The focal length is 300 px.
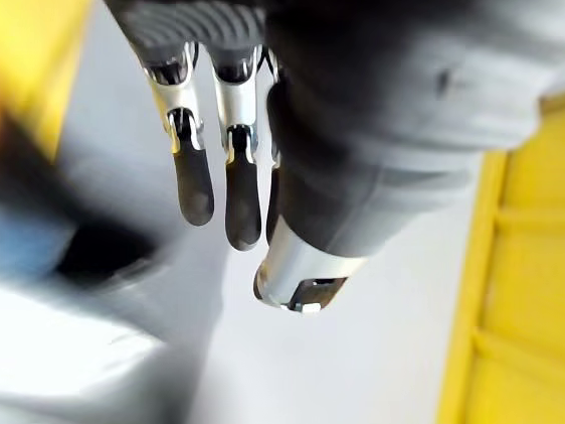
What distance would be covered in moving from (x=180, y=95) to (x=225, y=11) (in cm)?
6.4

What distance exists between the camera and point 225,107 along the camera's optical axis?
137 mm

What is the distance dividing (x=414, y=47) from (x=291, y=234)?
46 mm

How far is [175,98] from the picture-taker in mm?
133

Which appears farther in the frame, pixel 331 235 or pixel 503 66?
pixel 331 235

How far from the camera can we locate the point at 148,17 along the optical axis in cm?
8.4

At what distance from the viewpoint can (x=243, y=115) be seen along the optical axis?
138mm

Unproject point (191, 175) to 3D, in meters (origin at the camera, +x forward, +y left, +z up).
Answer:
(0.139, 0.042, 0.016)

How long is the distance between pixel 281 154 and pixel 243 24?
0.04 m

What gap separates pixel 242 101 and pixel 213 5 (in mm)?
59

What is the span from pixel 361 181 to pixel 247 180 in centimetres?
9.6

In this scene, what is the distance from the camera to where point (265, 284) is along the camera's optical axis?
0.10 m

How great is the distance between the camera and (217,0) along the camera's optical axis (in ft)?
0.23

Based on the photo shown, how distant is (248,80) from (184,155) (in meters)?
0.04

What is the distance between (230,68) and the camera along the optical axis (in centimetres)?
12.1

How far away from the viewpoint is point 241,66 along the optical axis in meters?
0.12

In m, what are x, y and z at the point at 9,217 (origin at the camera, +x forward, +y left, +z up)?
(0.150, 0.136, -0.003)

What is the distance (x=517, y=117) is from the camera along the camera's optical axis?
2.20 inches

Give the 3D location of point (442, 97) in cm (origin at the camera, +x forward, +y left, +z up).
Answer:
(4.7, -2.4, 1.7)

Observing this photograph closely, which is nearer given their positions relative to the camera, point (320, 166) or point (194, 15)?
point (320, 166)

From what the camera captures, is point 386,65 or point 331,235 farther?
point 331,235
